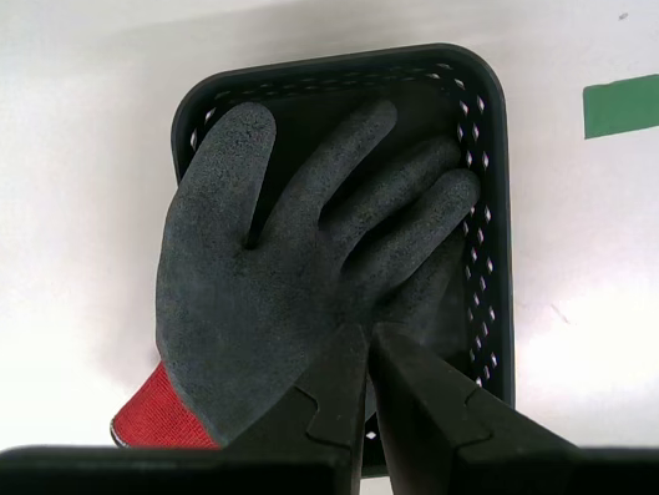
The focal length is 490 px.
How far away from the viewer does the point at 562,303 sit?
0.900ft

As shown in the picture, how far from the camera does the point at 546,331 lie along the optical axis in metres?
0.278

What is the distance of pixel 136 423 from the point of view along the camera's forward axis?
0.227 metres

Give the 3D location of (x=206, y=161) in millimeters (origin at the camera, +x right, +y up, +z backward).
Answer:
(-44, 31, -174)

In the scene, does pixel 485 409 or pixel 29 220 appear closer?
pixel 485 409

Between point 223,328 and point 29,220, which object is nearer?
point 223,328

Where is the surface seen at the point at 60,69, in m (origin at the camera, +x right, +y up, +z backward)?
(-0.139, 0.092, -0.247)

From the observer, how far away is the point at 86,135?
0.834 feet

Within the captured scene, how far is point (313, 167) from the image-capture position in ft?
0.675

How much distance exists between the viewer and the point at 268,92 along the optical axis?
0.726ft

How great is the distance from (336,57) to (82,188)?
6.30 inches

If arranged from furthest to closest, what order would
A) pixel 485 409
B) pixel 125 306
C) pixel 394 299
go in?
pixel 125 306 > pixel 394 299 > pixel 485 409

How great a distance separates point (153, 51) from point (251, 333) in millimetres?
160

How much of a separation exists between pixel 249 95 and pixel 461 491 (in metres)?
0.198

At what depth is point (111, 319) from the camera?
10.85 inches

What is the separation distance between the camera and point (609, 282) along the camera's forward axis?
272 millimetres

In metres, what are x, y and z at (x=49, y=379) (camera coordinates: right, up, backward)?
(-0.170, -0.080, -0.284)

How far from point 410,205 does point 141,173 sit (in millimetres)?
143

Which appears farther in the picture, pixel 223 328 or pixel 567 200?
pixel 567 200

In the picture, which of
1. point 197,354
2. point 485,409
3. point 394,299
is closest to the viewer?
point 485,409

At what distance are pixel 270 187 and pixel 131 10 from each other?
11.2cm

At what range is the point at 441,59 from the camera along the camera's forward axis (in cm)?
18.9

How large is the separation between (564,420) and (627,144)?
160 mm
